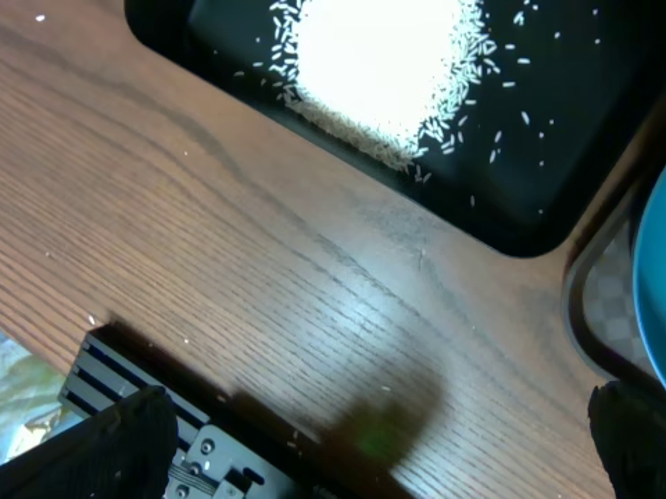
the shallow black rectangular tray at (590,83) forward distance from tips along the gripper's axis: 18.7 cm.
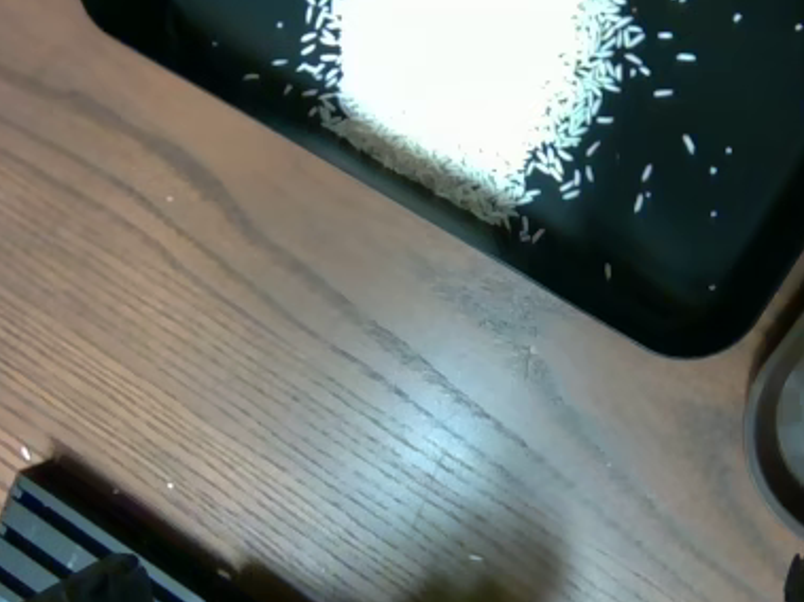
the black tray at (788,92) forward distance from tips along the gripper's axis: 18.7 cm.
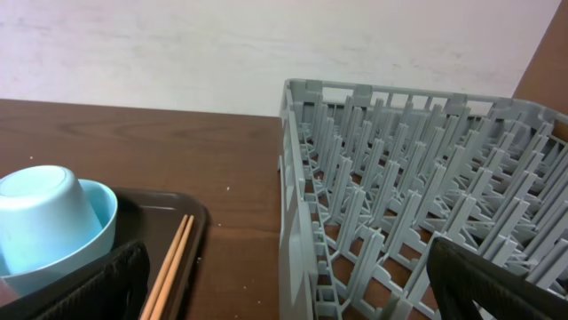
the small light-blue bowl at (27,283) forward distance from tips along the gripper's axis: 7.9 cm.
